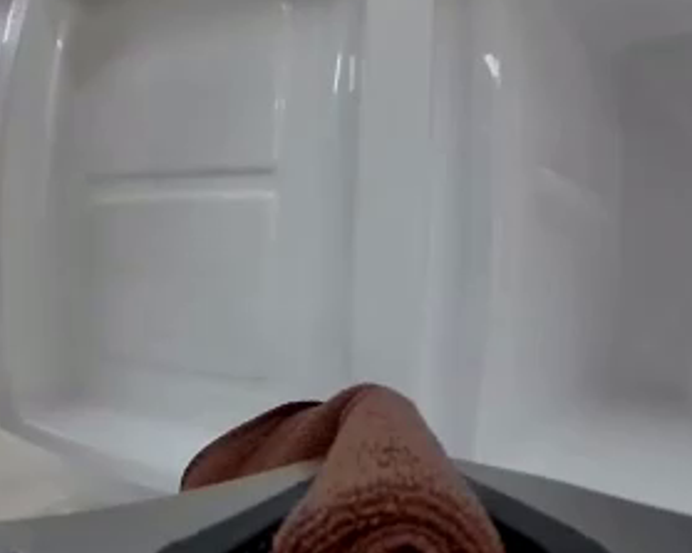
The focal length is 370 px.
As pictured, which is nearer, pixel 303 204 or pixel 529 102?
pixel 529 102

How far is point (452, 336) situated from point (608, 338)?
16.0cm

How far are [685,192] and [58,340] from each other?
45.5 cm

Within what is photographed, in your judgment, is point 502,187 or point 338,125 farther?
point 338,125

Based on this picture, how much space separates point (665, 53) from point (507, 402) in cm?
27.0

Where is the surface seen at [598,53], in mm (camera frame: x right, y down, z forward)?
(171, -154, 197)

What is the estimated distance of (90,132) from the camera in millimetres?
219

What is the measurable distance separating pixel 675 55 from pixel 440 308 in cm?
26.2

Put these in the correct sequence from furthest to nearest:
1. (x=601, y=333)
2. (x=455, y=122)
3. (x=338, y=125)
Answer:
(x=601, y=333), (x=338, y=125), (x=455, y=122)

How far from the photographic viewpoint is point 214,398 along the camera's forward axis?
21.7 centimetres

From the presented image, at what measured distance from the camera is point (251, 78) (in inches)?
7.57

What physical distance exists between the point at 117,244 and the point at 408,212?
18.5cm

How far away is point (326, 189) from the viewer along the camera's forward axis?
18.6cm

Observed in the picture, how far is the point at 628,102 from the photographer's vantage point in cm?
21.4

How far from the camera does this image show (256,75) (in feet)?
0.629

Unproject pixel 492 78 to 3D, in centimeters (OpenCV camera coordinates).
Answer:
(6.0, -8.3, 13.5)

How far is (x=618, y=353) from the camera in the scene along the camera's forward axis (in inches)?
9.01

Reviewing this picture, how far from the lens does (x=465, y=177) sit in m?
0.142

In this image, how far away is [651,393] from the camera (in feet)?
0.700

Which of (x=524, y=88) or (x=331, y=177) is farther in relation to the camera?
(x=331, y=177)

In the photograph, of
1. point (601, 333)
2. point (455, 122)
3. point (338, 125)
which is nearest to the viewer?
point (455, 122)

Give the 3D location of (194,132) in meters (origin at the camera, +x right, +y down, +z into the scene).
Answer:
(-0.089, -0.082, 0.203)

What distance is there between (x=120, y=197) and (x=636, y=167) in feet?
1.158
